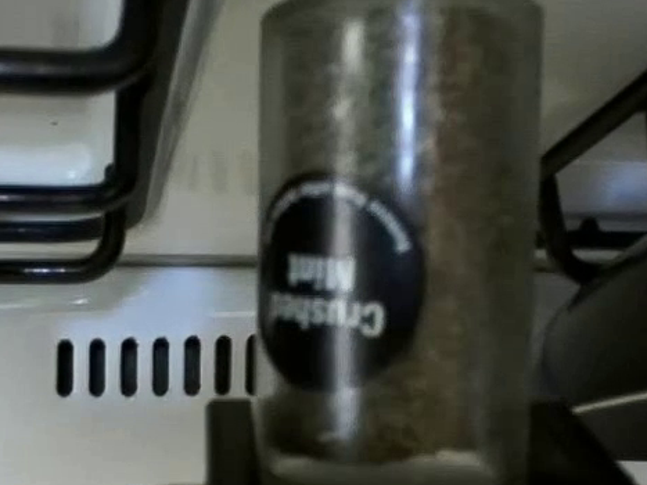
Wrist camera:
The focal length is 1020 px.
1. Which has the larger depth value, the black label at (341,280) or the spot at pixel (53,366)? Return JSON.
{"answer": "spot at pixel (53,366)"}
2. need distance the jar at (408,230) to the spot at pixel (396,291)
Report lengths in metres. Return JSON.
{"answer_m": 0.008}
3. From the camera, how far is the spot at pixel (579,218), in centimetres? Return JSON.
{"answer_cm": 36.1}
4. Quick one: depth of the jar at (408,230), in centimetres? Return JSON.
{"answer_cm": 13.2}
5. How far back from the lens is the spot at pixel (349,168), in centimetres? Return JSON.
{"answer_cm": 13.3}
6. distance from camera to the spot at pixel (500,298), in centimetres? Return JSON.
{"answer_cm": 13.7}
